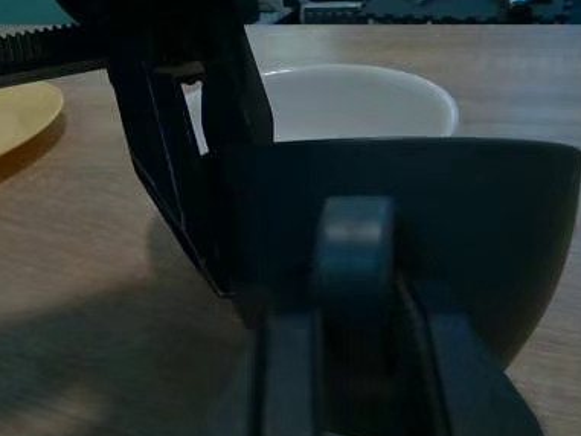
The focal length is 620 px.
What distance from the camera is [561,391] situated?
199mm

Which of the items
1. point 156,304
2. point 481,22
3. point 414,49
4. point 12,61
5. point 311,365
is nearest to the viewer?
point 311,365

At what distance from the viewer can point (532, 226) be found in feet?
0.41

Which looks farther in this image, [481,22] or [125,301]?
[481,22]

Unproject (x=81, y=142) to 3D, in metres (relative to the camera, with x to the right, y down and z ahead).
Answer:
(-0.137, -0.050, 0.402)

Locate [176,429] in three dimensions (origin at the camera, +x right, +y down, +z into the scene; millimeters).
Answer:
(-38, 70, 205)

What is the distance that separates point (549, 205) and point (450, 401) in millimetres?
68

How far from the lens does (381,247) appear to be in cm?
9.4

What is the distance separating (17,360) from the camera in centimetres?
24.1

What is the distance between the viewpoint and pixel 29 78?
172 millimetres

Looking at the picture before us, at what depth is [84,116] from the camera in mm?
441

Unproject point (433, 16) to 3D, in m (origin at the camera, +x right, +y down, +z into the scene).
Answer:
(0.304, -0.428, 1.299)

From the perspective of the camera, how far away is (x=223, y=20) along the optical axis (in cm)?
16.9

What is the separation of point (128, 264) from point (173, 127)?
14.5 centimetres

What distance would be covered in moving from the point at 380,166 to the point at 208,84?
78 millimetres

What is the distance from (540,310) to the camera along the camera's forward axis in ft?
0.46

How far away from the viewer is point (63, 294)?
0.894 ft

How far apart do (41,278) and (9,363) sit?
0.173 ft

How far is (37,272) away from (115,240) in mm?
39

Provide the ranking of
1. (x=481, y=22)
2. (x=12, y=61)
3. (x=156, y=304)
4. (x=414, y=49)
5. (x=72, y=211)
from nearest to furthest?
1. (x=12, y=61)
2. (x=156, y=304)
3. (x=72, y=211)
4. (x=414, y=49)
5. (x=481, y=22)

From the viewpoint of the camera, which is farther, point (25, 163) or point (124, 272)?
point (25, 163)

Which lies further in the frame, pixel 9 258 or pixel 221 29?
pixel 9 258
